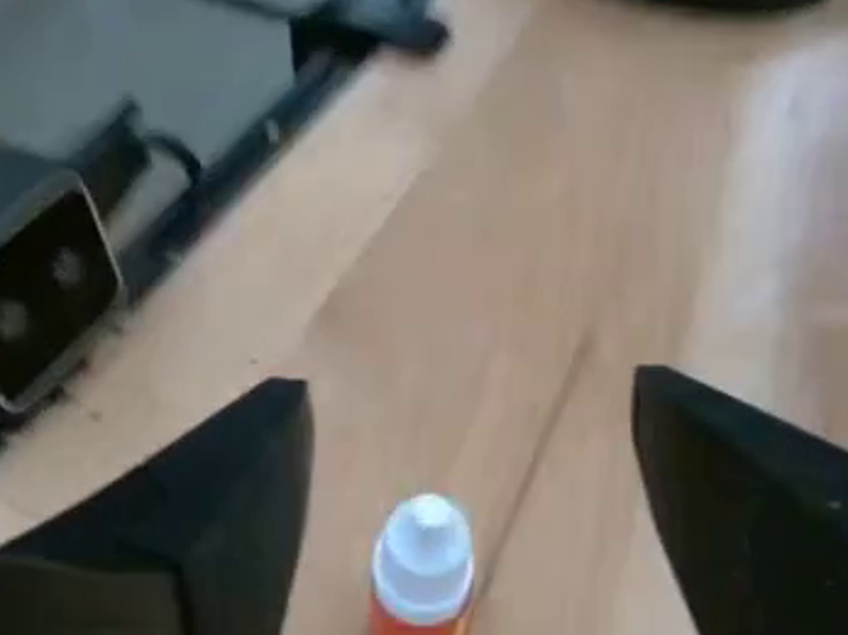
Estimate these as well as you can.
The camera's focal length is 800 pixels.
Determine the physical width of the white cap located at (426, 538). Measure in cm. Return JSON.
=> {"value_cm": 1.7}
